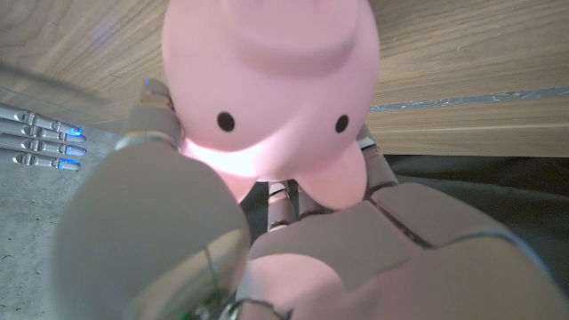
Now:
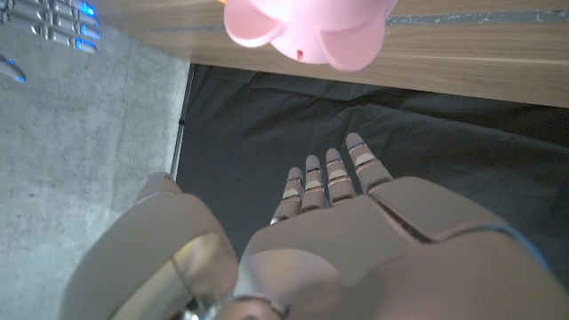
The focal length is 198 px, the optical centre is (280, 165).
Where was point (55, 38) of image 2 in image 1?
[37, 163]
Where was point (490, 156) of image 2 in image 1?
[494, 212]
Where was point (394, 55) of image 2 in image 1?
[371, 132]
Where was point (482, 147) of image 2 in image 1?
[482, 203]
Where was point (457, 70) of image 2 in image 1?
[433, 138]
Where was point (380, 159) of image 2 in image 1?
hidden
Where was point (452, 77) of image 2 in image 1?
[430, 143]
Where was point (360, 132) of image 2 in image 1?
hidden
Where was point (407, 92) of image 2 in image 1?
[391, 157]
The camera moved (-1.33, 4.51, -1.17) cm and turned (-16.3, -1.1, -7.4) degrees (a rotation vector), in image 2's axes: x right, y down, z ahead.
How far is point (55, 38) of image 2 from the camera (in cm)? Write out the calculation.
In image 1: (37, 163)
Lens distortion: small, but non-square pixels can throw off triangulation
Depth by eye: about 32.3 cm
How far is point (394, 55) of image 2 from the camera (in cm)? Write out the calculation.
In image 1: (371, 132)
Lens distortion: small, but non-square pixels can throw off triangulation
Depth by eye: about 36.4 cm
